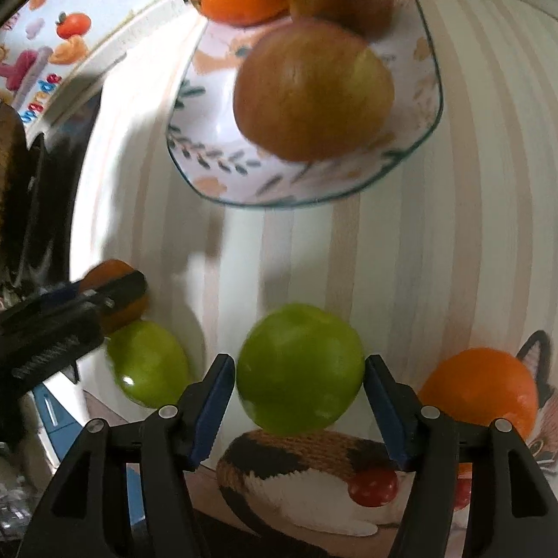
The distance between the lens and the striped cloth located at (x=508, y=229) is 10.3 cm.
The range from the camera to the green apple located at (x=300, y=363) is 8.9 cm.
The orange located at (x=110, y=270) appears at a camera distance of 13.9 cm.
